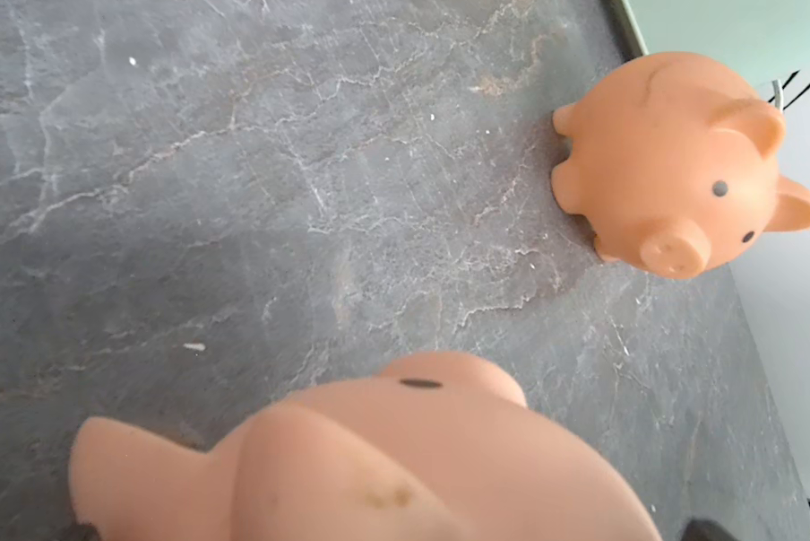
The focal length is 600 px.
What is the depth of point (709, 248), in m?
0.299
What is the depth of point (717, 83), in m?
0.296
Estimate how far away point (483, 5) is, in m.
0.342
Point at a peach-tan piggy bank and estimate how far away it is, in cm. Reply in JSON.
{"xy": [671, 178], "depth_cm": 28.8}
